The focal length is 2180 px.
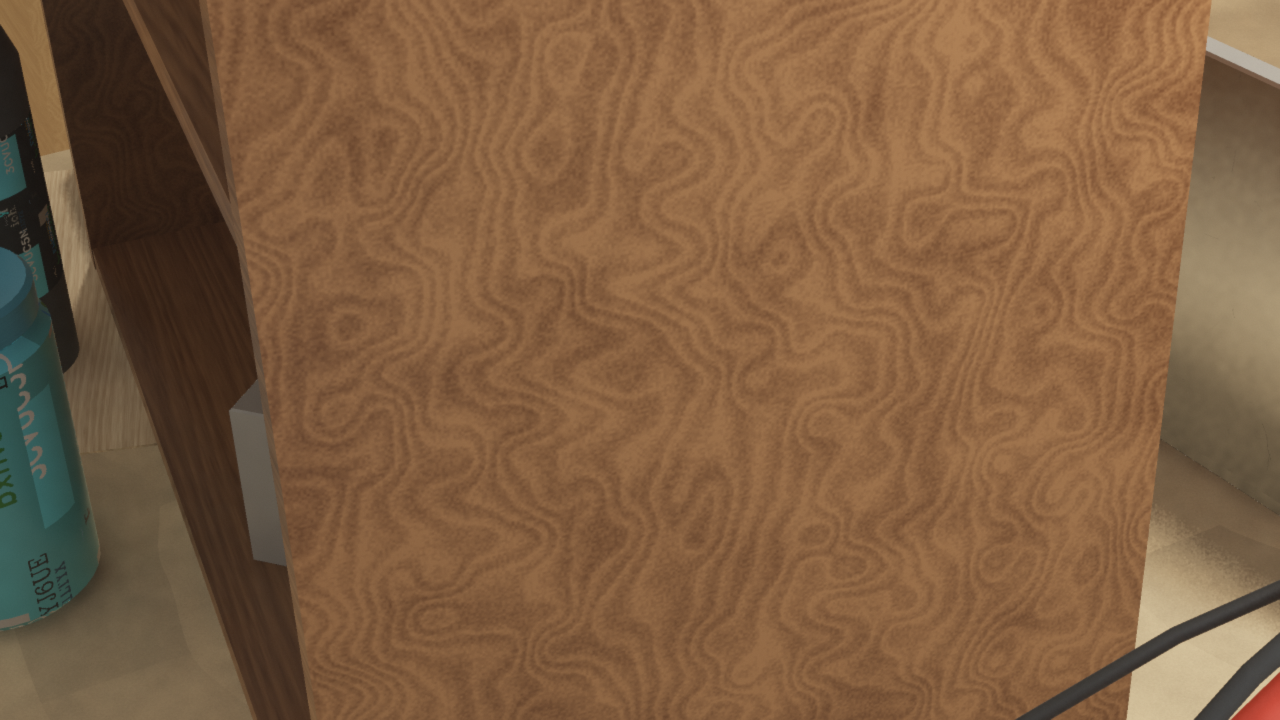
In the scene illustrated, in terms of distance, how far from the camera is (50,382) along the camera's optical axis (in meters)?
0.756

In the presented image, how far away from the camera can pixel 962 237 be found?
548mm

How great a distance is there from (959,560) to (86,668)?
332 mm

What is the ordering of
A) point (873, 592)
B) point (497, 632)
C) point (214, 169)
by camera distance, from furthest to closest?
point (873, 592) → point (497, 632) → point (214, 169)

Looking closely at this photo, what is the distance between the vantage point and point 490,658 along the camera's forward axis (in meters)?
0.562

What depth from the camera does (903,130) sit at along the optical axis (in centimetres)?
52.4

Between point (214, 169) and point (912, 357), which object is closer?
point (214, 169)

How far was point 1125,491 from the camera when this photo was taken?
61.7 cm

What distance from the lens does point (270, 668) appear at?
2.455 feet

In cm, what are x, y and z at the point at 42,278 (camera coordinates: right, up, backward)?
(-24.7, 3.4, -90.2)

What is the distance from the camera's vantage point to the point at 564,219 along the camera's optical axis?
50.2 centimetres

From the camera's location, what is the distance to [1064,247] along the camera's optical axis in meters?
0.562

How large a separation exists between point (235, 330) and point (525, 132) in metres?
0.470

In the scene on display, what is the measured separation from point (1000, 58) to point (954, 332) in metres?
0.076

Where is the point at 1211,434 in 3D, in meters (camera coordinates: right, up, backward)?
(0.217, -0.028, -0.827)

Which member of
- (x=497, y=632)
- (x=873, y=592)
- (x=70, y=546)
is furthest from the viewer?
(x=70, y=546)

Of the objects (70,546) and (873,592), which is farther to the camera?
(70,546)

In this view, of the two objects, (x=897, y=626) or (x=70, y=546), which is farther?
(x=70, y=546)

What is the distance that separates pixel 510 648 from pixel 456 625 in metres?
0.018

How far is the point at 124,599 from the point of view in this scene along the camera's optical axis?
80.1 centimetres

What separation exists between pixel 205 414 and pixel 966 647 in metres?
0.374

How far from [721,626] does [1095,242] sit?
0.142m

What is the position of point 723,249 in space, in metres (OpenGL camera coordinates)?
(0.020, 0.026, -0.523)
